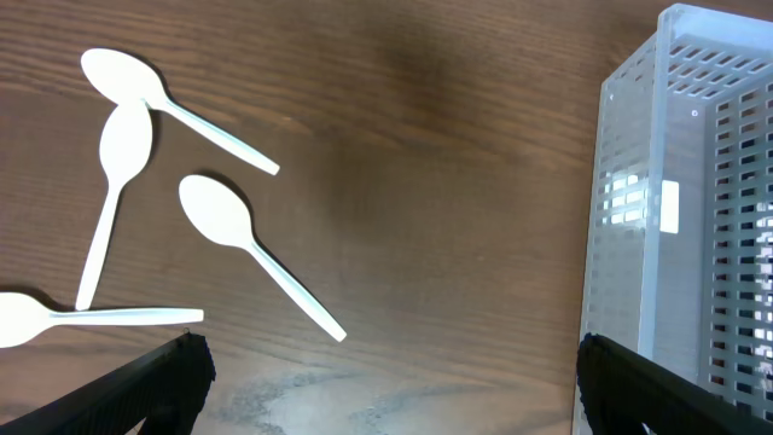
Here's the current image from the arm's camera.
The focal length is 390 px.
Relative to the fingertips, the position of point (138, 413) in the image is lower.
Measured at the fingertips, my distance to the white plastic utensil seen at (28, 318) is 31.9 cm.
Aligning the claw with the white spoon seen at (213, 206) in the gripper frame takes 13.6 cm left and 5.2 cm down.
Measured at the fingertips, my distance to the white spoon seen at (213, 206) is 25.0 cm.
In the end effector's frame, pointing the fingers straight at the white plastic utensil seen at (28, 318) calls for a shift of 25.9 cm left and 11.5 cm down.
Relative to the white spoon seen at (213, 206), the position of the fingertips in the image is lower.
